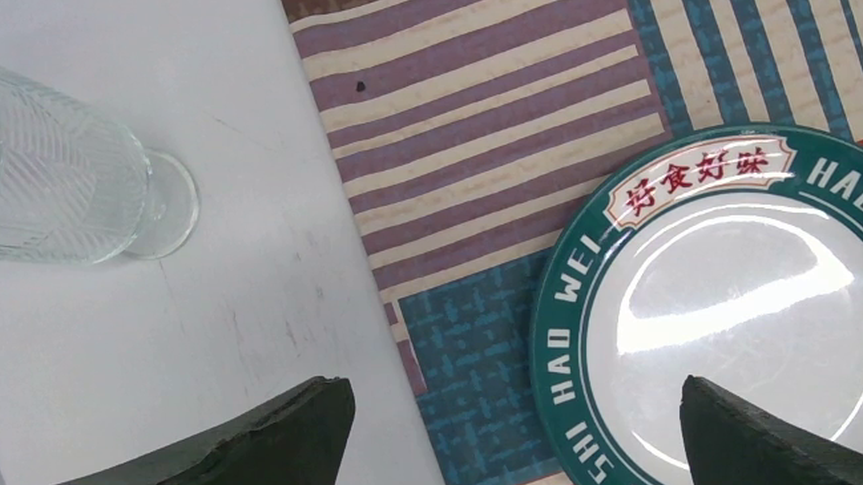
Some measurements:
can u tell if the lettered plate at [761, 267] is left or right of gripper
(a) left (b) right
b
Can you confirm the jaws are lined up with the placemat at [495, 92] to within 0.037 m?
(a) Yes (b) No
a
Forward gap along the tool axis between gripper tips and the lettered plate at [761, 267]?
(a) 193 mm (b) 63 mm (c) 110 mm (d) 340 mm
c
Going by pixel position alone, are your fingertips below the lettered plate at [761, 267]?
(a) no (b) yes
b
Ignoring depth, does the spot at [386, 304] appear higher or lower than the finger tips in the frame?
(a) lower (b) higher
b
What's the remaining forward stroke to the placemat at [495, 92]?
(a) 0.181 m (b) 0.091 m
a
